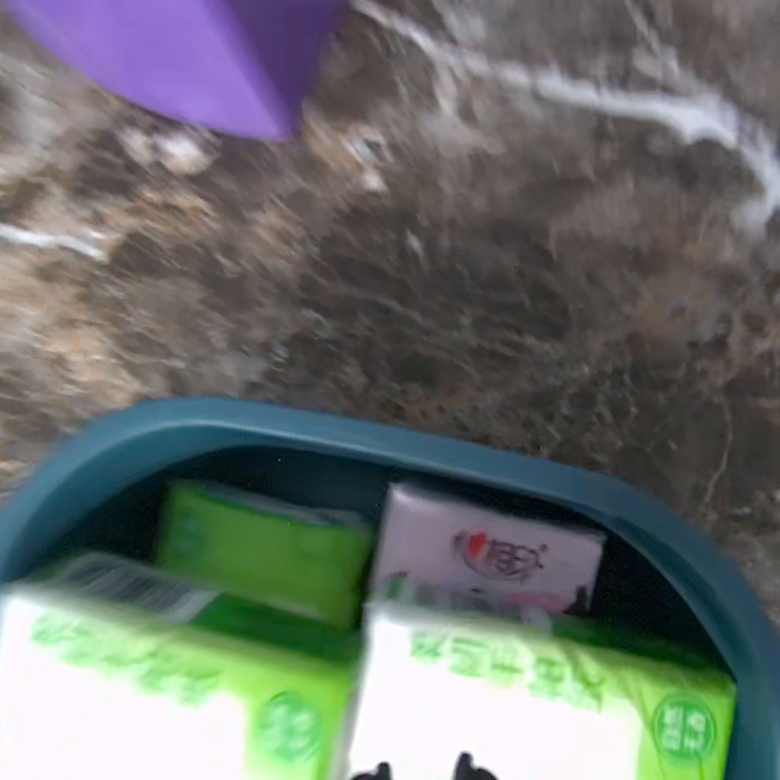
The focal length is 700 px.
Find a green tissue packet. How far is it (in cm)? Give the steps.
Pixel: (281, 553)
Edge pixels: (161, 529), (363, 573)
Apparent size = sqrt((363 - 161)^2 + (573 - 529)^2) = 207 px
Physical size: about 5.0 cm
Distance from the camera = focal length * physical size / apparent size = 700 * 5.0 / 207 = 16.9 cm
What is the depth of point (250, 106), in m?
0.189
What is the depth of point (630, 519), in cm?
12.8
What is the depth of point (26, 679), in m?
0.139
